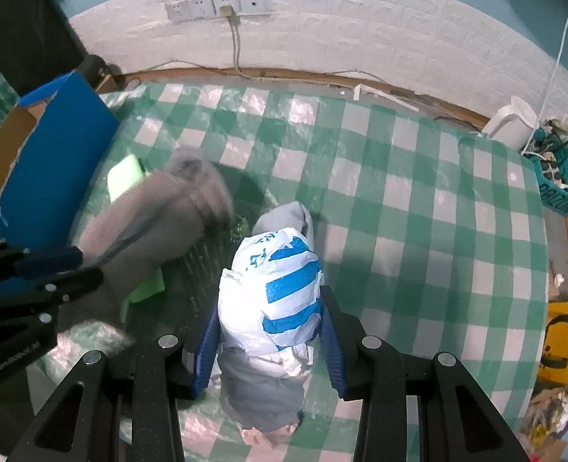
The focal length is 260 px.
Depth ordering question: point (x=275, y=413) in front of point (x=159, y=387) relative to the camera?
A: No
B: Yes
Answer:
A
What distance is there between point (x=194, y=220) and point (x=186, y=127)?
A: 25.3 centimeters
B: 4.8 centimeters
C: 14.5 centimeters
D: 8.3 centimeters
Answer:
C
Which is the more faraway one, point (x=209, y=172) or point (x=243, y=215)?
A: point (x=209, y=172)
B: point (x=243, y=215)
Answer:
B
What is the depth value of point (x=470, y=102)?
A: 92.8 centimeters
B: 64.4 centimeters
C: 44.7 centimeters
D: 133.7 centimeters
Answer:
B
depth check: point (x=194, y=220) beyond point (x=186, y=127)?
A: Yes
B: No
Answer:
B
